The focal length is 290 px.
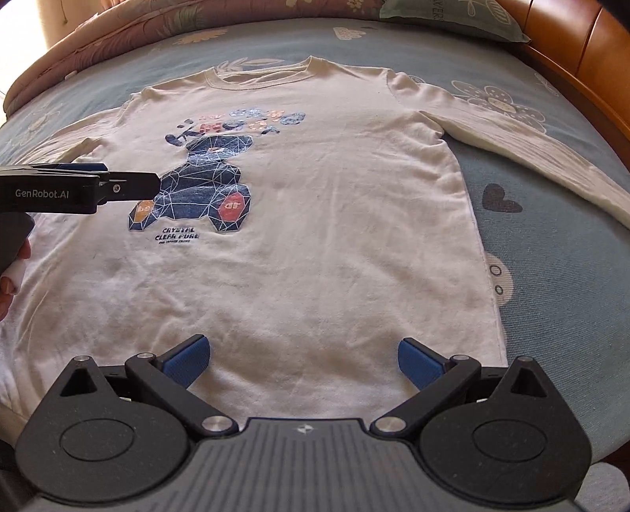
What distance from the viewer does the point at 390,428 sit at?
5.6 centimetres

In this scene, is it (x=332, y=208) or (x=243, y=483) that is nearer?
(x=243, y=483)

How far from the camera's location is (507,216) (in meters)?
0.20

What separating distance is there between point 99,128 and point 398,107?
0.41m

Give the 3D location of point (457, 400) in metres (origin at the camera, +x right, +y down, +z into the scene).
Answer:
(0.041, 0.040, 0.069)

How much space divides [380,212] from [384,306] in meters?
0.07

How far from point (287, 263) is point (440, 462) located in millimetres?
148

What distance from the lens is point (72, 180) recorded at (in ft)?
0.34

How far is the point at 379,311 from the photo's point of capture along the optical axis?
0.16 m

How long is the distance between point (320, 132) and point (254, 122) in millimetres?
71

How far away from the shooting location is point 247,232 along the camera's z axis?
195 mm

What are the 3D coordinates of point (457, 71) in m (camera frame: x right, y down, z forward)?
(0.253, -0.328, 0.400)

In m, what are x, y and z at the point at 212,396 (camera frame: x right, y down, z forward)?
(-0.053, 0.074, 0.135)

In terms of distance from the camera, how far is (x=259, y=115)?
282 millimetres

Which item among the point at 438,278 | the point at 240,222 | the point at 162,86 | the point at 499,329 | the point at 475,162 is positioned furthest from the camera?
the point at 162,86

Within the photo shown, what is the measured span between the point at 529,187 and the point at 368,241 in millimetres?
182

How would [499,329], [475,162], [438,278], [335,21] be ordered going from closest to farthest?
[499,329], [438,278], [475,162], [335,21]

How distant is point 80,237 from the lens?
0.642ft

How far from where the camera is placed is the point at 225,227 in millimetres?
198

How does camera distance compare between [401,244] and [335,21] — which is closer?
[401,244]

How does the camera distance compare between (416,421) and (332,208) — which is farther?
(332,208)

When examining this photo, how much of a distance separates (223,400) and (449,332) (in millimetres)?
132

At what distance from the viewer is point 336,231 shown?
0.639ft
